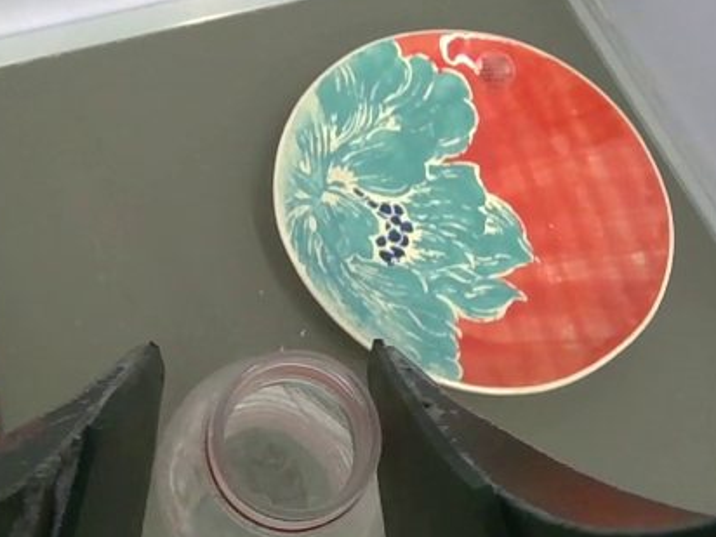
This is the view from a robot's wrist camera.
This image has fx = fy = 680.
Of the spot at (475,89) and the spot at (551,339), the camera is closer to the spot at (551,339).
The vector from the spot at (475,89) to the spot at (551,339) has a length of 15.7 centimeters.
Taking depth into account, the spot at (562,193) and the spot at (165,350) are 23.7 centimeters apart.
